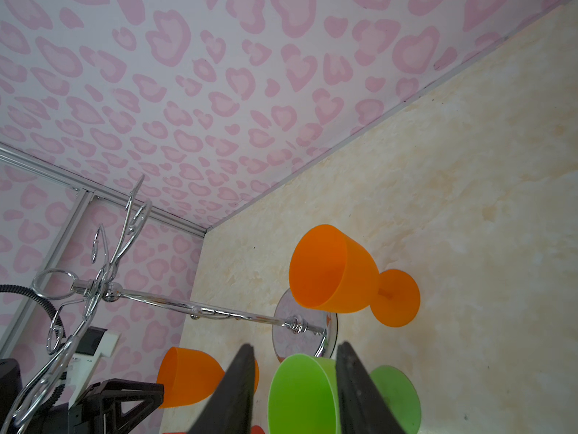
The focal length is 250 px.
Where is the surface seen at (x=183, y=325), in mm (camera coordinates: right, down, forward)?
(-383, 371, 899)

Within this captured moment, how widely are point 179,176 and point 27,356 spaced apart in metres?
0.566

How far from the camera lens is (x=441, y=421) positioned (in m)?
0.264

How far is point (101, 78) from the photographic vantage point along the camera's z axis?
0.513m

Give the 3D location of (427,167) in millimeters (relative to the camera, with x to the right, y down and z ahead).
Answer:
(220, -73, 384)

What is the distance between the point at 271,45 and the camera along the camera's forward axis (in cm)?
43.1

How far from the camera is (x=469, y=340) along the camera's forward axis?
10.70 inches

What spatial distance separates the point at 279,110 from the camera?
0.537 meters

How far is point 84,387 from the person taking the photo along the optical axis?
0.313 meters

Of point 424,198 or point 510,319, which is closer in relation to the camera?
point 510,319

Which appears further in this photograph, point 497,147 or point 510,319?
point 497,147

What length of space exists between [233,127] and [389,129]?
0.348 metres

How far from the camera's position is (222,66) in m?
0.470

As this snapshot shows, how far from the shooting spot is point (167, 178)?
76.5 cm

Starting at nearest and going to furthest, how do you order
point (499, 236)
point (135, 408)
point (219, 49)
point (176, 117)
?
point (499, 236), point (135, 408), point (219, 49), point (176, 117)

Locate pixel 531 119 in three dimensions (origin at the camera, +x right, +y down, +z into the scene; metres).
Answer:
(0.306, -0.115, 0.304)

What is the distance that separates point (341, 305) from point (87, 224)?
34.75 inches

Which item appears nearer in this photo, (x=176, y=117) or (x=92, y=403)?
(x=92, y=403)

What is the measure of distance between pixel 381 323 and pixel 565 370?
0.179 metres

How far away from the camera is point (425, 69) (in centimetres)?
43.9

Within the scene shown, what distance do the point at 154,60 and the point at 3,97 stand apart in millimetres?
406

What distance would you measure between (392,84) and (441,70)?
0.271ft

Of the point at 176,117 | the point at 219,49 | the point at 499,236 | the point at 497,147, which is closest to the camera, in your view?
the point at 499,236
